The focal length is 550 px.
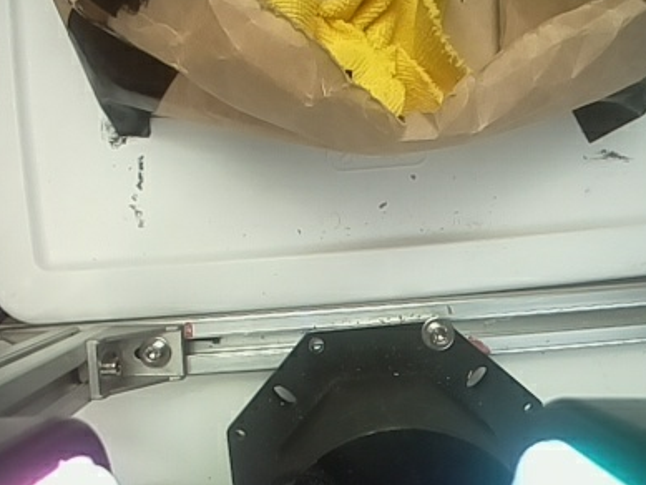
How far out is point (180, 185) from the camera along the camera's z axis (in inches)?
11.88

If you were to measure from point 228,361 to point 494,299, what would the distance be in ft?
0.497

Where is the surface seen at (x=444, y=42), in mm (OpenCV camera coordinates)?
(50, -82, 228)

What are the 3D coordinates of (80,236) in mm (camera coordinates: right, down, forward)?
(-138, -4, 304)

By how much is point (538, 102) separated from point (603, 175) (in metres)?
0.146

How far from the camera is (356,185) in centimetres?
29.8

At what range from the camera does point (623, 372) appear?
0.990 ft

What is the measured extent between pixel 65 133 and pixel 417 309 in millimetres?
221

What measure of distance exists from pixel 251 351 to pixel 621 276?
0.207 m

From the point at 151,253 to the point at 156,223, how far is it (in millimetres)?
17

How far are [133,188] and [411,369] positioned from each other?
180mm

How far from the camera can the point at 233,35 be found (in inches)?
6.43

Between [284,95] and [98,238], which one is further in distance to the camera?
[98,238]

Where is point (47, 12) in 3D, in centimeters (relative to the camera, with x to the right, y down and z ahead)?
(-15.9, -13.3, 30.5)

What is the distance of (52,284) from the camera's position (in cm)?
30.5

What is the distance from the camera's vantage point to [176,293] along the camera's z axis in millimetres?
303

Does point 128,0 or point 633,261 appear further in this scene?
point 633,261

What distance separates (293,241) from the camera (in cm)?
30.0

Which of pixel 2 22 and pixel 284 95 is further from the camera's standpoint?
pixel 2 22

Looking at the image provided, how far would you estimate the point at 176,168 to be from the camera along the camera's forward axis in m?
0.301

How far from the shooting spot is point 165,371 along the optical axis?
296mm
